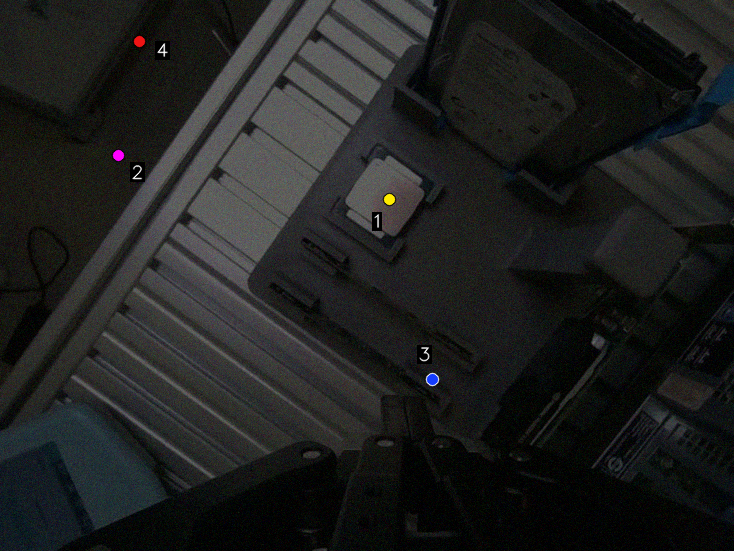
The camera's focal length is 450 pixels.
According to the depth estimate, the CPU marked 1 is 29.9 centimetres from the camera.
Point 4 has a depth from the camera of 120.9 centimetres.
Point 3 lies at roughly 31.6 centimetres from the camera.
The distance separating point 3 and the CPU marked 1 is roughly 12.8 centimetres.
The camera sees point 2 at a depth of 122.2 centimetres.
